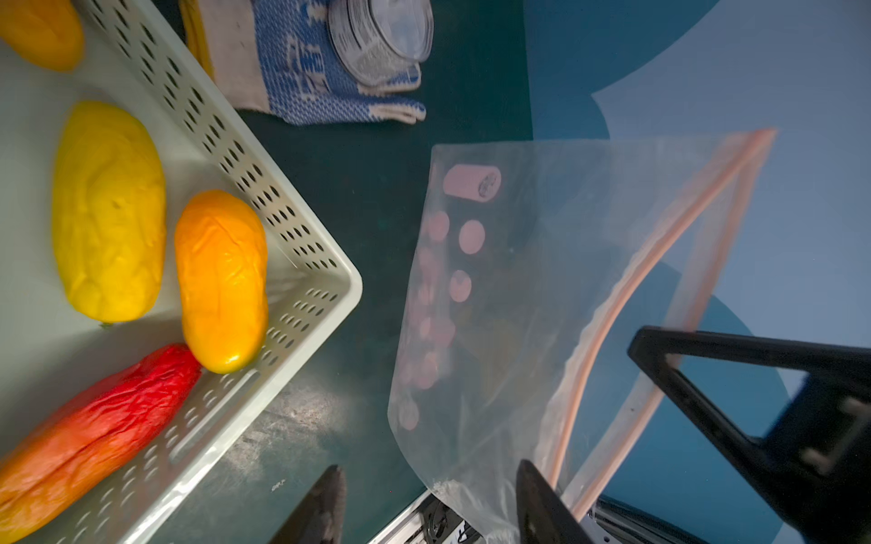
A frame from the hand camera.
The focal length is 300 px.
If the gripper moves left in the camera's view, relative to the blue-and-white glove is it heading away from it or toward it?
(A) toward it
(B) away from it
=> (A) toward it
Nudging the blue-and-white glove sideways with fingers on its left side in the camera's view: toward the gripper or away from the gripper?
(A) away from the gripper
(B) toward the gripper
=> (B) toward the gripper
